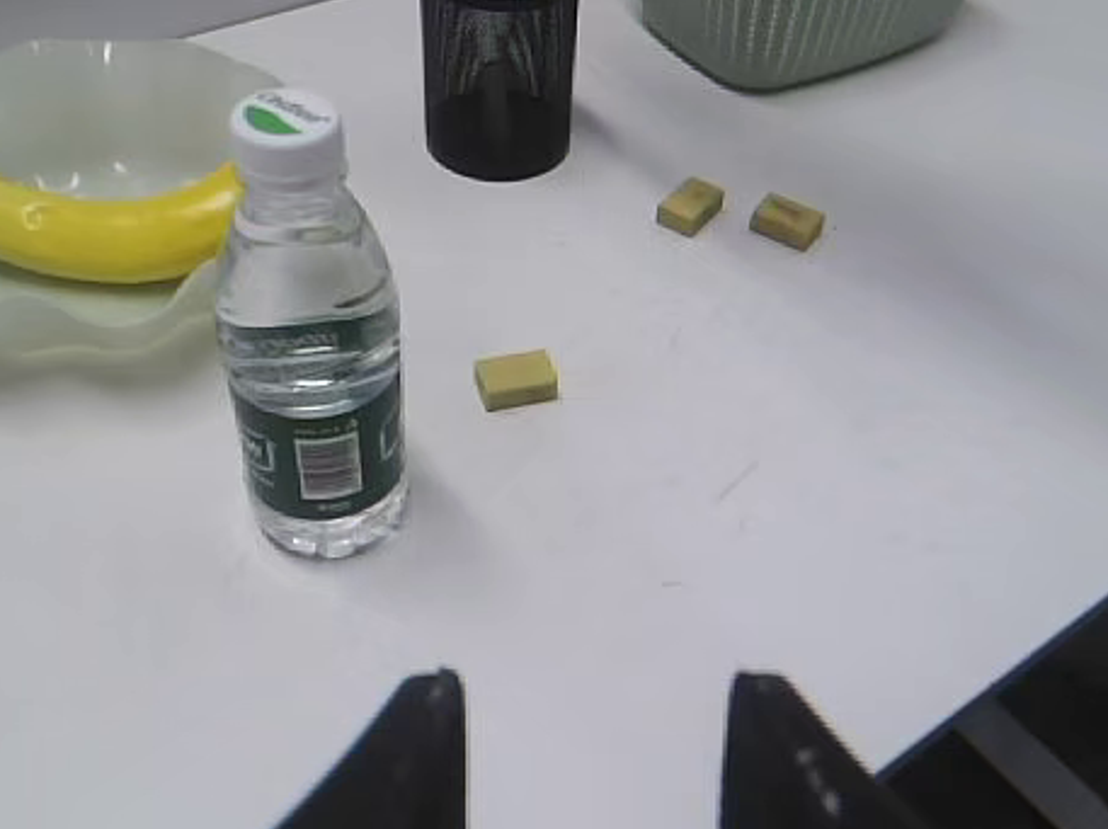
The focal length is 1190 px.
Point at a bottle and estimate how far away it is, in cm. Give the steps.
Position in the image: (311, 350)
Opposite edges: (217, 326), (401, 320)
Size in the image = sqrt((401 - 217)^2 + (326 - 320)^2) = 184 px
Actual size: about 5.7 cm
Depth = focal length * actual size / size in the image = 1190 * 5.7 / 184 = 36.9 cm
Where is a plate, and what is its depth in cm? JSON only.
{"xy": [20, 309], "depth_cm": 46.1}
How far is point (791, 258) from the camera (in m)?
0.588
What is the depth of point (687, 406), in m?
0.510
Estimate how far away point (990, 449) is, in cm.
50.1
